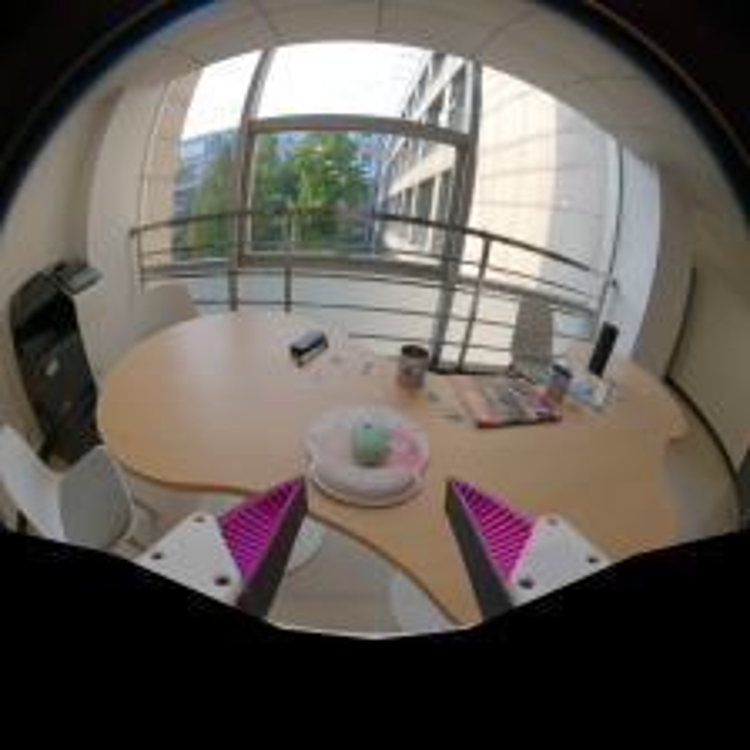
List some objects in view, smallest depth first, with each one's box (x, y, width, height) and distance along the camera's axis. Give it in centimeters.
- patterned mug: [395, 345, 34, 43], 67.4 cm
- red magazine: [449, 375, 113, 54], 68.1 cm
- white chair: [388, 569, 67, 64], 78.2 cm
- black cylindrical bottle: [589, 321, 30, 54], 87.5 cm
- white chair: [134, 285, 64, 57], 114.6 cm
- white chair: [512, 298, 40, 84], 164.2 cm

